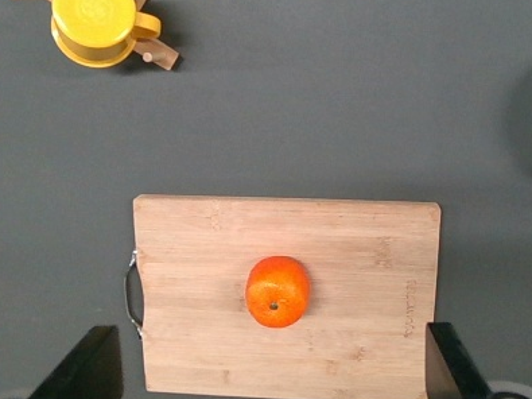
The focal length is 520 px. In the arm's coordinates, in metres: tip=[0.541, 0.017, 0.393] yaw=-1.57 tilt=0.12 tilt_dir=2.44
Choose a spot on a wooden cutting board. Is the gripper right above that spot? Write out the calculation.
Wooden cutting board: pixel (368, 255)
Spot straight below the gripper: (327, 152)
Error right in the image ~ 0.043 m
Error up in the image ~ -0.111 m
Image right, in the arm's axes = (cos(yaw), sin(yaw)) = (cos(-1.57), sin(-1.57)) = (0.001, -1.000)
Image up, in the arm's axes = (-sin(yaw), cos(yaw)) = (1.000, 0.001)
Move = error right * image right + error up * image up = 0.043 * (0.001, -1.000) + (-0.111) * (1.000, 0.001) = (-0.111, -0.043) m
New position = tip + move = (0.541, 0.017) + (-0.111, -0.043) = (0.430, -0.026) m
Distance to move = sqrt((-0.111)**2 + (-0.043)**2) = 0.119 m
Lined up (within 0.02 m)? 0.119 >= 0.02, so no
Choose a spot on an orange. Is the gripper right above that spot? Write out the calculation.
Orange: pixel (279, 283)
Spot straight below the gripper: (327, 152)
Error right in the image ~ -0.047 m
Error up in the image ~ -0.122 m
Image right, in the arm's axes = (cos(yaw), sin(yaw)) = (cos(-1.57), sin(-1.57)) = (0.001, -1.000)
Image up, in the arm's axes = (-sin(yaw), cos(yaw)) = (1.000, 0.001)
Move = error right * image right + error up * image up = -0.047 * (0.001, -1.000) + (-0.122) * (1.000, 0.001) = (-0.122, 0.047) m
New position = tip + move = (0.541, 0.017) + (-0.122, 0.047) = (0.419, 0.064) m
Distance to move = sqrt((-0.122)**2 + 0.047**2) = 0.131 m
Lined up (within 0.02 m)? 0.131 >= 0.02, so no
